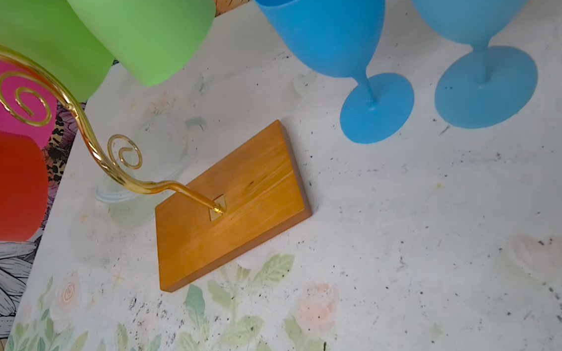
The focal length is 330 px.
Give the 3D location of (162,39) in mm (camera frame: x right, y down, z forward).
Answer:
(-81, -84, 241)

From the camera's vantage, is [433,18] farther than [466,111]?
No

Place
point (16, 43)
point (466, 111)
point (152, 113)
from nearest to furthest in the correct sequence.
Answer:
point (16, 43) → point (466, 111) → point (152, 113)

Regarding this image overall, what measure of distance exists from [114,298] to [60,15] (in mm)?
353

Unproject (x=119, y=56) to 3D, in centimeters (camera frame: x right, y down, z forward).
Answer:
(-11.8, -7.8, 25.6)

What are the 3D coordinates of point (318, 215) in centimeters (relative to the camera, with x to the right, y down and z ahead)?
(3.8, 4.1, 34.8)

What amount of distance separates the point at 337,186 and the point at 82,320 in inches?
17.59

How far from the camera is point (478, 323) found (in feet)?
0.781

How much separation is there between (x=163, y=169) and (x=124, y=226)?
10.9 cm

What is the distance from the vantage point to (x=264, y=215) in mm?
357

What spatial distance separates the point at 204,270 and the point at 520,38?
1.210 feet

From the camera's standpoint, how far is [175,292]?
16.07 inches

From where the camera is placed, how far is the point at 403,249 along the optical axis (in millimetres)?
289

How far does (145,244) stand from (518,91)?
0.464 metres

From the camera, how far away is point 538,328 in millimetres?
220

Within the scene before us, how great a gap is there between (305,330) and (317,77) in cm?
27.6

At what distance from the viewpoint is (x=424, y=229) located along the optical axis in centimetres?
28.7

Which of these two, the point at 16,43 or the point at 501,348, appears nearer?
the point at 501,348

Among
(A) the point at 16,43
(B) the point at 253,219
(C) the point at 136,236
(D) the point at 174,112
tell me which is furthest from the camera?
(D) the point at 174,112

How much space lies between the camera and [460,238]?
270 millimetres

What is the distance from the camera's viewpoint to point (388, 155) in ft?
1.098

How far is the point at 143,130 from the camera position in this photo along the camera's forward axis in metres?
0.605

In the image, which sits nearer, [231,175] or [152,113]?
[231,175]
